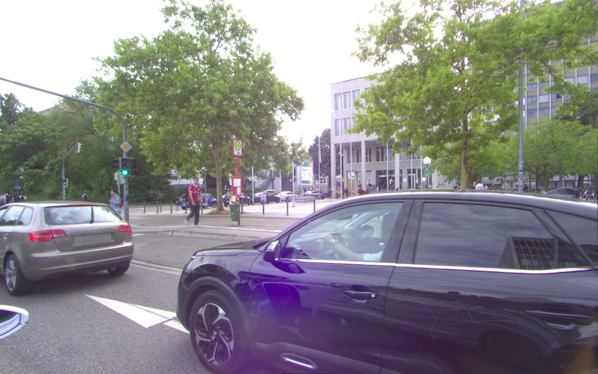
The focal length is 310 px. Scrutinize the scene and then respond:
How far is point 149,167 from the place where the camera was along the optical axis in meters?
42.6

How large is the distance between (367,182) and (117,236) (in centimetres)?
5273

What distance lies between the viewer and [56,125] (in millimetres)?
37883

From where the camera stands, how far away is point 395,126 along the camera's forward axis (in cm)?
1090

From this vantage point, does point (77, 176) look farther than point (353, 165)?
No

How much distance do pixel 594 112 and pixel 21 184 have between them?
96917mm

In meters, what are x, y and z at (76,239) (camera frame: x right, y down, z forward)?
(-3.41, 0.69, 4.68)

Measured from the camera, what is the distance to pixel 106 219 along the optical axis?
18.4ft

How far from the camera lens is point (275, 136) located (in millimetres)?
19222

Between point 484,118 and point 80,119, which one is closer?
point 484,118

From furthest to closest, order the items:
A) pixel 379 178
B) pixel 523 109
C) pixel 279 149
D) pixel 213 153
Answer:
pixel 379 178, pixel 213 153, pixel 279 149, pixel 523 109

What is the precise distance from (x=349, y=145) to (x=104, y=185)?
37.2 m

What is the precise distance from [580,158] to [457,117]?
17137 millimetres

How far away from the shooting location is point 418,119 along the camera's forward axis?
9557 mm

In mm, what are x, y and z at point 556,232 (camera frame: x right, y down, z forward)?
(1369, 205, 1631)

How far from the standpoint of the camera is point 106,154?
35320mm

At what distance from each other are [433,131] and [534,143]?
12952 millimetres

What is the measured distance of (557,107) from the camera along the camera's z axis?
9.64m

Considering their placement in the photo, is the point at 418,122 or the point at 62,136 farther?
the point at 62,136

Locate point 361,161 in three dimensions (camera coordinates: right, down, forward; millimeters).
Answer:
(12515, -5976, 61627)

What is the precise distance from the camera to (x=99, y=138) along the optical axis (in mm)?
39167

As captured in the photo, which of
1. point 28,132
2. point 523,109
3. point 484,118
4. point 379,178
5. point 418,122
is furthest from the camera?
point 379,178

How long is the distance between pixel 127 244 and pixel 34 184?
147ft
